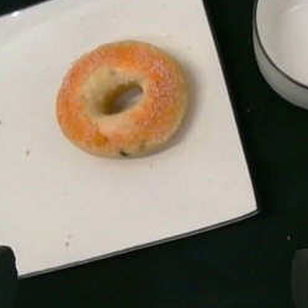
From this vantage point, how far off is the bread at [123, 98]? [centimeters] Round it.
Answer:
36cm
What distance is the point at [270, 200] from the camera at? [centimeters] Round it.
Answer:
34cm
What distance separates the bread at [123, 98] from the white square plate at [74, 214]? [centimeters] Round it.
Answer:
10cm
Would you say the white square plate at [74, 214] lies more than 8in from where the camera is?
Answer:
yes
